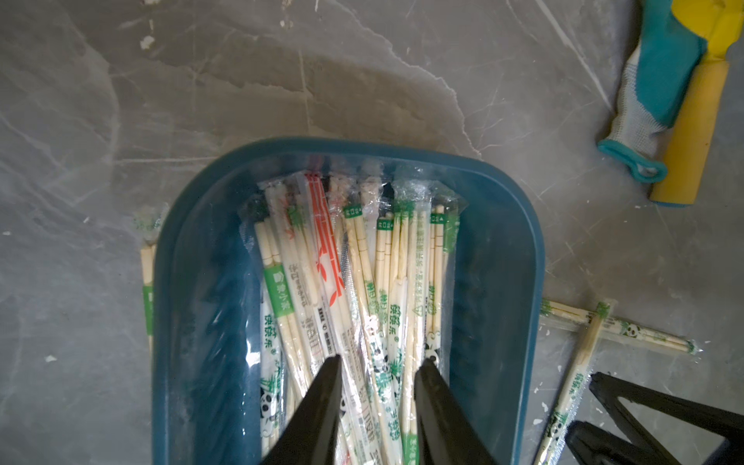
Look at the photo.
What forward advance puts the fingertips level with the teal glove located at [670, 49]?
I'd say 166 millimeters.
To center the teal glove located at [670, 49] on the gripper's axis, what sideways and vertical motion is required?
About 223 millimeters to the right and 112 millimeters up.
